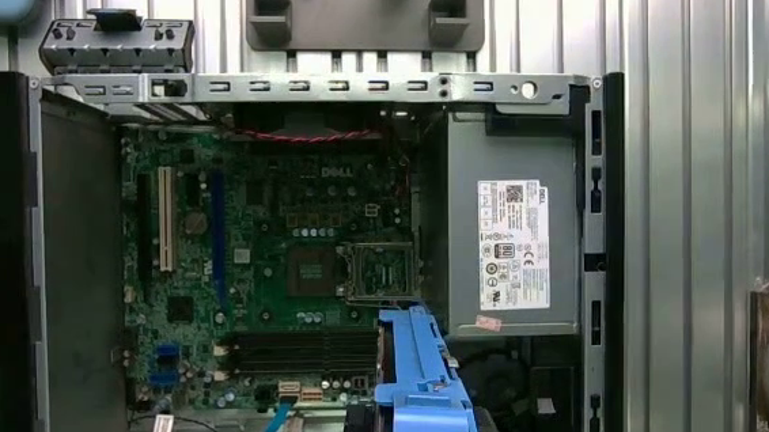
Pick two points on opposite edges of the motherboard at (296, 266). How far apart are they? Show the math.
Physical size ≈ 24.5 cm
Endpoints: (124, 268), (417, 266)
Apparent size = sqrt((417 - 124)^2 + (268 - 266)^2) = 293 px
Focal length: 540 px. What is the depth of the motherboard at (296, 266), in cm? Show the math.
Distance = focal length * physical size / apparent size = 540 * 24.5 / 293 = 45.2 cm
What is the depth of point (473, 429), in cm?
12.5
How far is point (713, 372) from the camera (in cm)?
49.7
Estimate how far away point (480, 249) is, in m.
0.322
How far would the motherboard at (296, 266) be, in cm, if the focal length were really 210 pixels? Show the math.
Distance = focal length * physical size / apparent size = 210 * 24.5 / 293 = 17.6 cm
